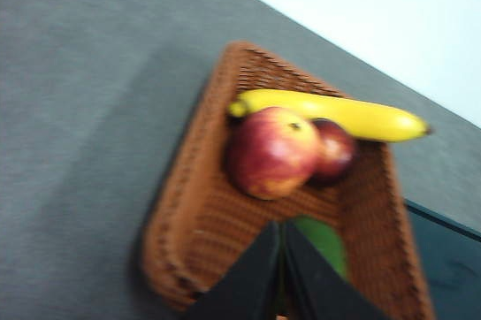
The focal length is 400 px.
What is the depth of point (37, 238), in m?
0.231
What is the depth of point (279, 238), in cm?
11.9
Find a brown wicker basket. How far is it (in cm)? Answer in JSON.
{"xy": [202, 224], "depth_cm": 28.9}
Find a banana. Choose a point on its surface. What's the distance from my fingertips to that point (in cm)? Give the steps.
Where the fingertips would meet: at (284, 233), depth ≈ 12.3 cm
Banana: at (368, 120), depth ≈ 39.0 cm
Forward = object depth - fingertip depth = 39.0 - 12.3 = 26.7 cm
Right of the fingertips ≈ 8.3 cm
Down from the fingertips ≈ -4.5 cm
Distance = √(forward² + right² + down²) = √(26.7² + 8.3² + (-4.5)²) = 28.3 cm
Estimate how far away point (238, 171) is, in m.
0.314
